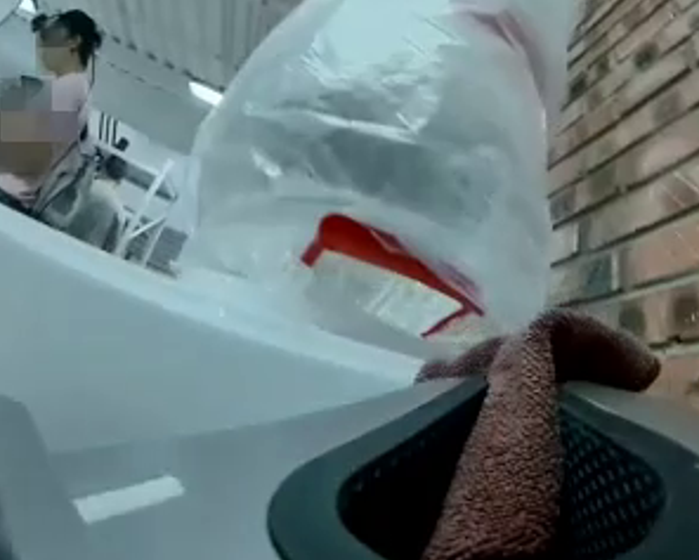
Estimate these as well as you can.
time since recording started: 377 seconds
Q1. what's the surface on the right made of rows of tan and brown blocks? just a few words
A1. a brick wall

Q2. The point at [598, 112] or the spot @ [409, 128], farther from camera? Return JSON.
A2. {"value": "point at [598, 112]"}

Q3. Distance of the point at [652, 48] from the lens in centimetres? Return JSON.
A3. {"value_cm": 28.5}

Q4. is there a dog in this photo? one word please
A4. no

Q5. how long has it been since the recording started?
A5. it's been 377 seconds since the recording started.

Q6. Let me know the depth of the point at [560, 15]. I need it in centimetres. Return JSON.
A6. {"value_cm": 23.1}

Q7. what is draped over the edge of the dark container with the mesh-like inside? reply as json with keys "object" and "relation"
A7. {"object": "brownish-red cloth", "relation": "draped over the edge of the dark container"}

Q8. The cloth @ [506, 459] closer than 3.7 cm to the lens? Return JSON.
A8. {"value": false}

